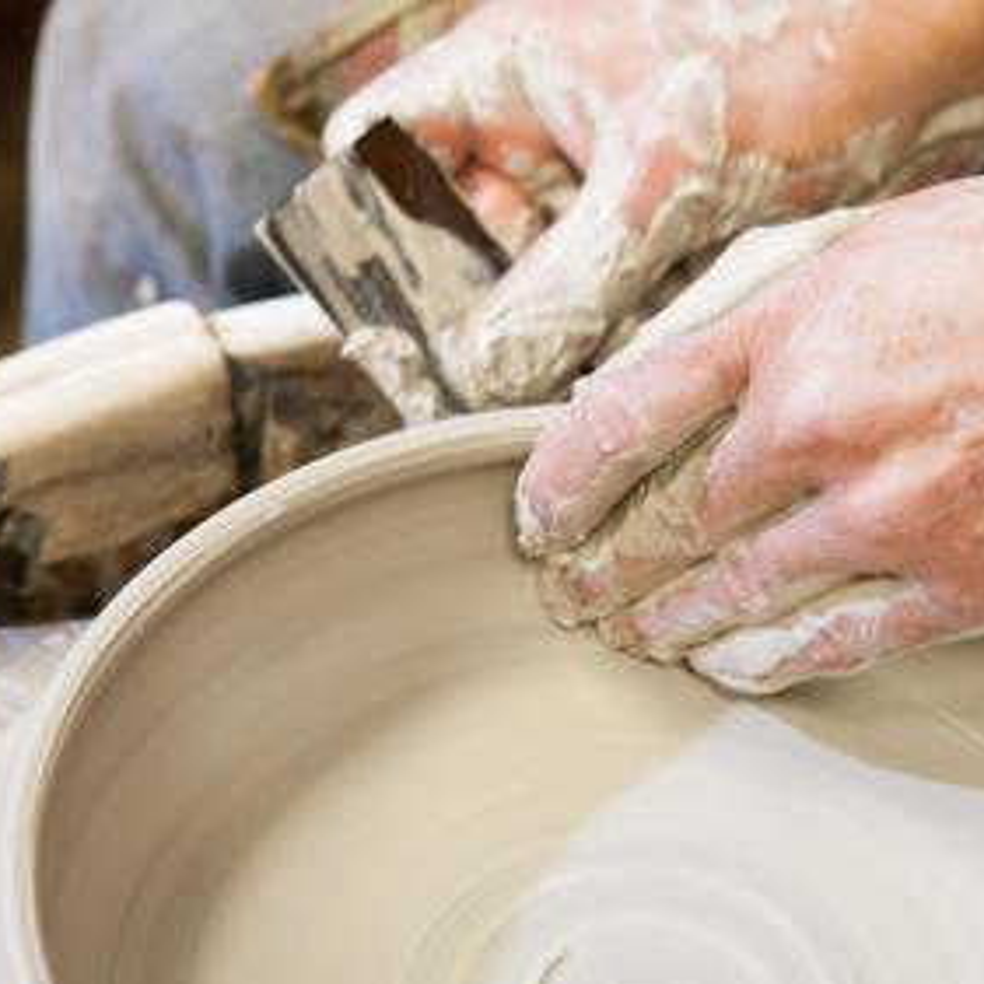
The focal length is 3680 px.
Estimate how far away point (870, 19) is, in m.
0.82
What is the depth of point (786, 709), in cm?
77.4
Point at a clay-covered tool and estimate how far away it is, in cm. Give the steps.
Location: (386, 260)
Edge pixels: (348, 148), (439, 414)
Size in pixels = √((439 − 348)² + (414 − 148)²) = 281 px
Actual size ≈ 6.0 cm
Depth = focal length × actual size / size in pixels = 3680 × 6.0 / 281 = 78.6 cm
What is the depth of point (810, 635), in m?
0.74
